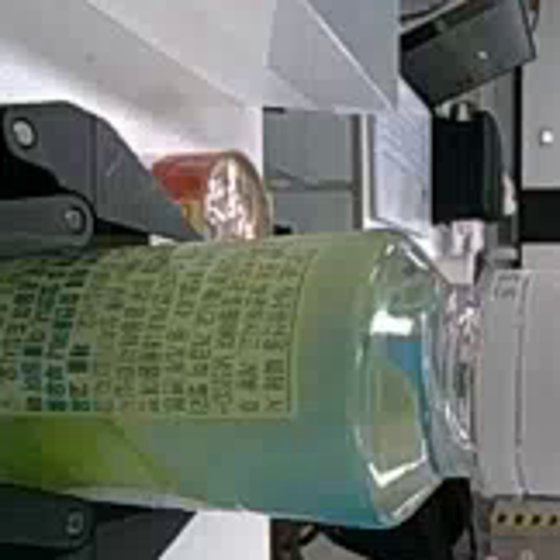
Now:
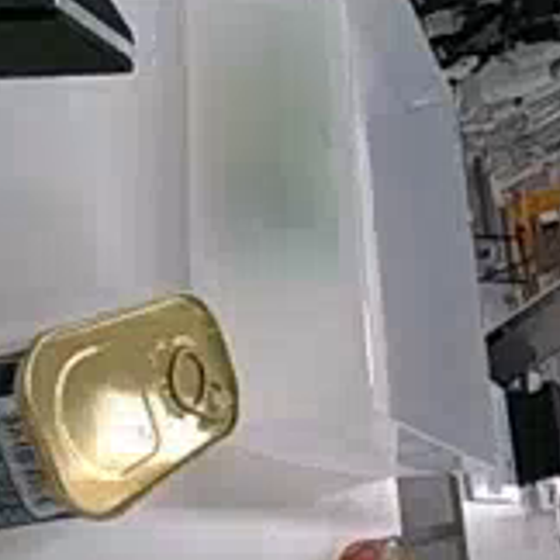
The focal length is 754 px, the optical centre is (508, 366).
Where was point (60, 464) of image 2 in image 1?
out of view
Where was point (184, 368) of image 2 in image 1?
out of view
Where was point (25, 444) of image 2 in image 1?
out of view
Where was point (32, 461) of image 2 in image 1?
out of view
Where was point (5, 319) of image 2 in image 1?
out of view
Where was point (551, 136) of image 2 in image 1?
out of view
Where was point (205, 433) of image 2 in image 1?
out of view
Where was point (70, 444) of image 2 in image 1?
out of view
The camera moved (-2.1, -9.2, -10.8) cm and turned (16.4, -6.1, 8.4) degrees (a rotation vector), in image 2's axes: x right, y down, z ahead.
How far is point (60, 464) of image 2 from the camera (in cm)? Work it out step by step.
Match in image 1: out of view, so can't triangulate
Depth by eye ≈ 19.7 cm
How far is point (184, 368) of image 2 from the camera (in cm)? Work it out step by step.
Match in image 1: out of view, so can't triangulate
Depth by eye ≈ 25.7 cm
